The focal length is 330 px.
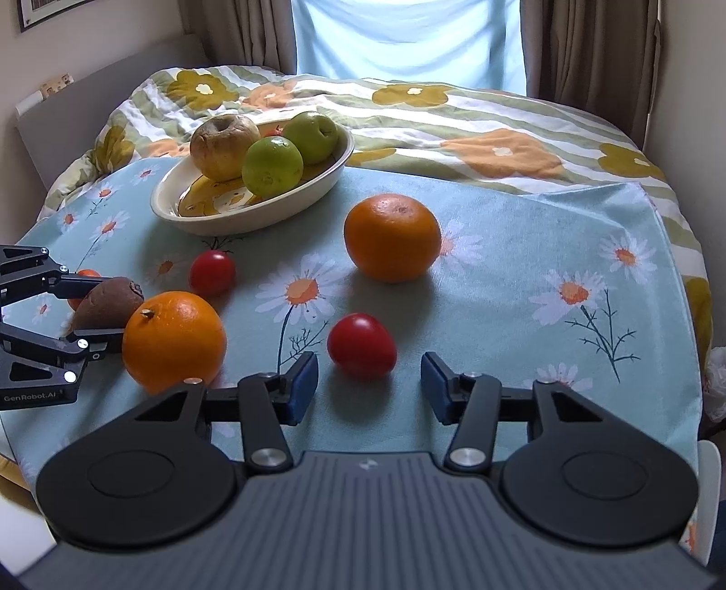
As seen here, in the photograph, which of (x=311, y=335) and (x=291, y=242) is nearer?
(x=311, y=335)

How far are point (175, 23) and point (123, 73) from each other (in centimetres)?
50.5

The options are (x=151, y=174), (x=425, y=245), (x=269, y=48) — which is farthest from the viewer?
(x=269, y=48)

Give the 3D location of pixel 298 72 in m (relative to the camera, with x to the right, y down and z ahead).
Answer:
(-0.362, -1.099, 1.544)

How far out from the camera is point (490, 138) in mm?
740

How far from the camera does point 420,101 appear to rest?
93.6 centimetres

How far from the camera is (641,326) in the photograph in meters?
0.160

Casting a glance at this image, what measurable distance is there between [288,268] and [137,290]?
0.109m

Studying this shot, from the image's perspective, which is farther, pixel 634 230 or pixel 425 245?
pixel 634 230

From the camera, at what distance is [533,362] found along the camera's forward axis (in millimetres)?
160

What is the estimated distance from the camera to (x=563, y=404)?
0.249 feet

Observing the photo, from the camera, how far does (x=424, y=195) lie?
0.276 meters

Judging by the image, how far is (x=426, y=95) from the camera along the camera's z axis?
0.959 metres

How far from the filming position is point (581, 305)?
0.592ft

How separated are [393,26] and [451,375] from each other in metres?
1.623

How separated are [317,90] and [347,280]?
3.658 ft

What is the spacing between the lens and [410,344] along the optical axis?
0.582 ft

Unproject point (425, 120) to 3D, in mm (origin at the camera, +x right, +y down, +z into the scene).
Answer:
(161, -430, 843)

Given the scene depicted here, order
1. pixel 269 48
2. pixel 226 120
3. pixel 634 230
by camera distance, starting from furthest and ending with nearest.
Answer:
1. pixel 269 48
2. pixel 226 120
3. pixel 634 230

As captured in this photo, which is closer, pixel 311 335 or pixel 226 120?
pixel 311 335

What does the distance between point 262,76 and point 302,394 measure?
1.631 m

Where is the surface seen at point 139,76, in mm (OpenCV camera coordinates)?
(-1038, -924, 1079)

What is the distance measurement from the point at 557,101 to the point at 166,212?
141.6 cm
